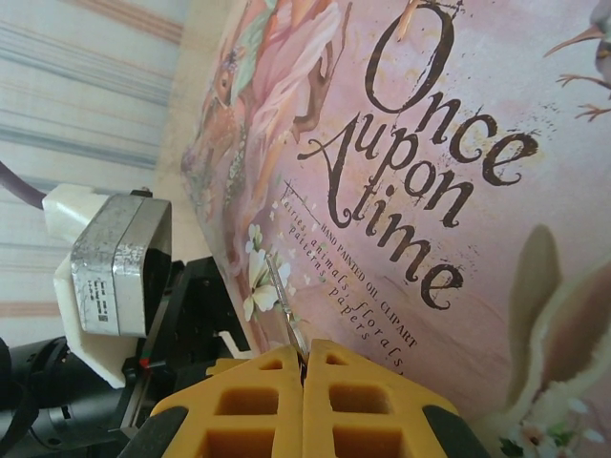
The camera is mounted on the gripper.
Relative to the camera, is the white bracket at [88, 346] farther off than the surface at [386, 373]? Yes
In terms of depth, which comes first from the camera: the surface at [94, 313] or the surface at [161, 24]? The surface at [94, 313]
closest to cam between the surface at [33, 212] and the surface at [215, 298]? The surface at [215, 298]
